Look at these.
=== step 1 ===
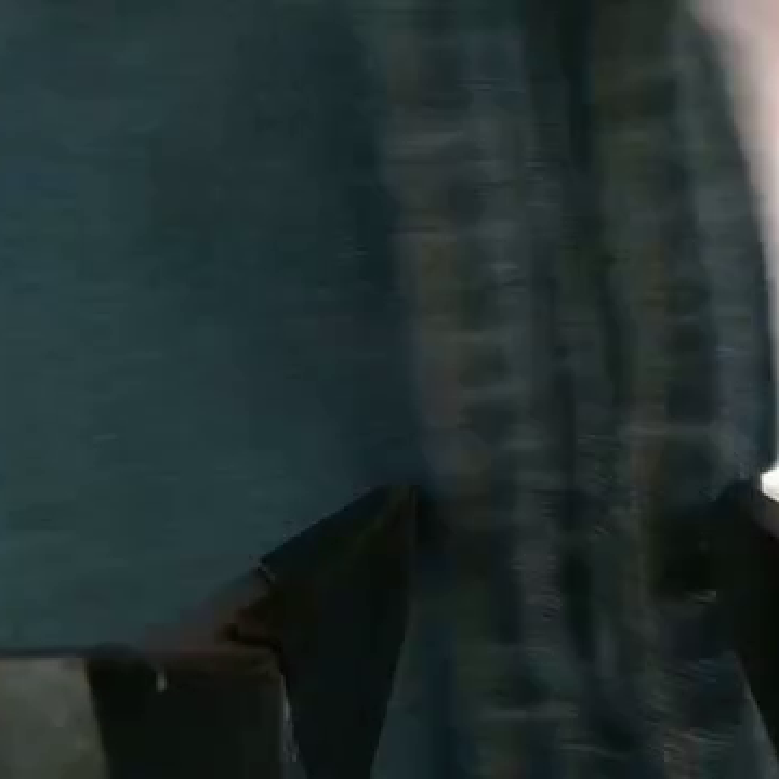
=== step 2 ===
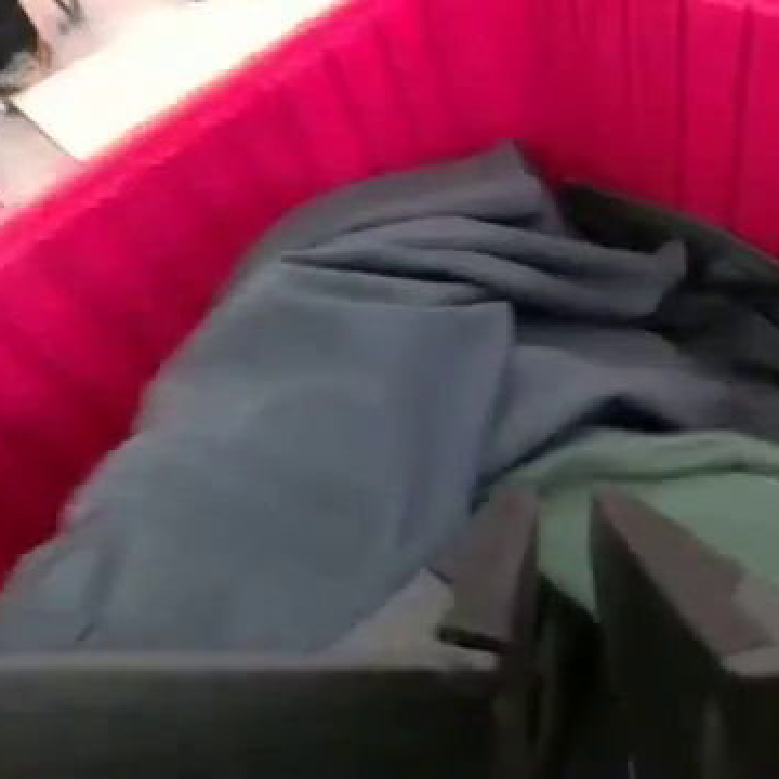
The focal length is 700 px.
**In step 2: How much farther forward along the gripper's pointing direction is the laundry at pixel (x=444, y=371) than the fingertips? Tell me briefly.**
0.155 m ahead.

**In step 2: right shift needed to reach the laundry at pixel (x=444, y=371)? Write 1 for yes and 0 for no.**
0

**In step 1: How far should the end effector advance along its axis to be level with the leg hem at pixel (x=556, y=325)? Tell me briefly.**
0.011 m ahead.

